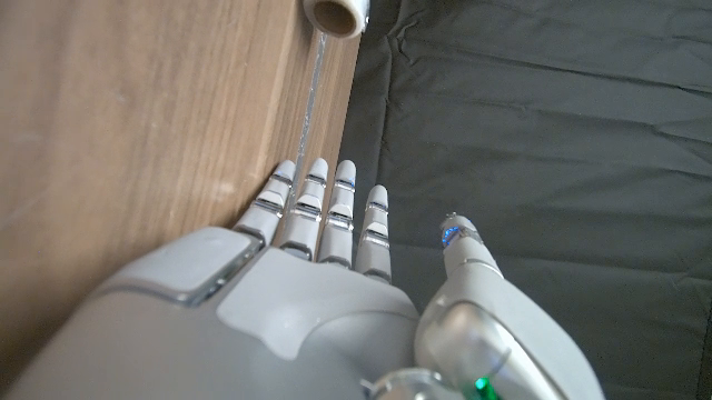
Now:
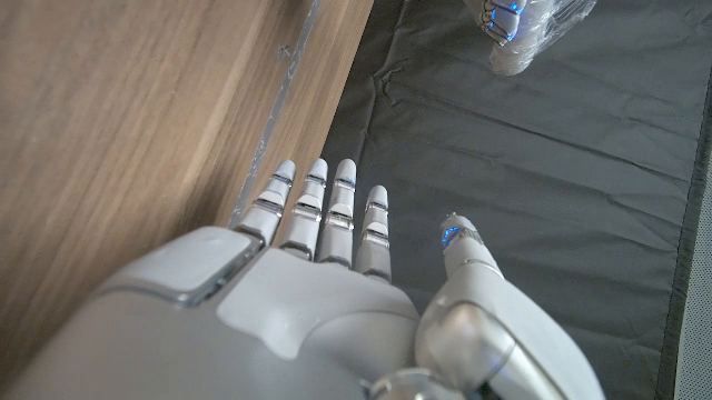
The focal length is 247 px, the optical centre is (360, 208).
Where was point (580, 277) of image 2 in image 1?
[624, 217]
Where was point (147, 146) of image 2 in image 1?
[231, 127]
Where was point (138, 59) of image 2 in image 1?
[219, 26]
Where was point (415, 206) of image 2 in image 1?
[446, 168]
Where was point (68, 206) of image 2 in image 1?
[183, 196]
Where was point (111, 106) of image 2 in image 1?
[205, 82]
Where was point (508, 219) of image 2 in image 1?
[545, 168]
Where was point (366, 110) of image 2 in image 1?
[384, 74]
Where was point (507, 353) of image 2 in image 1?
on the gripper
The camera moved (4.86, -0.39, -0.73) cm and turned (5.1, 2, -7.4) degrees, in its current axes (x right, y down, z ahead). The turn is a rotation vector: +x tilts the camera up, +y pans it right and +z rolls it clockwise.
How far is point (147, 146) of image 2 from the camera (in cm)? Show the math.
Match in image 1: (231, 127)
Lens distortion: small
Corrected for the turn = (231, 127) rotated by (-5.1, -2, 7.4) degrees = (234, 133)
Shift in x = 234 - 147 = 87 px
Pixels from centre = 234 - 360 = -126 px
Depth = (focal length * move right - pixels from centre * move ahead) / shift = (247 * 4.86 - (-126) * (-0.73)) / 87 = (1200.42 - 91.98) / 87 = 1108.44 / 87 = 12.7 cm
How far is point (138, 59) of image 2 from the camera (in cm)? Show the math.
Match in image 1: (219, 26)
Lens distortion: small, but non-square pixels can throw off triangulation
Estimated depth: about 11.2 cm
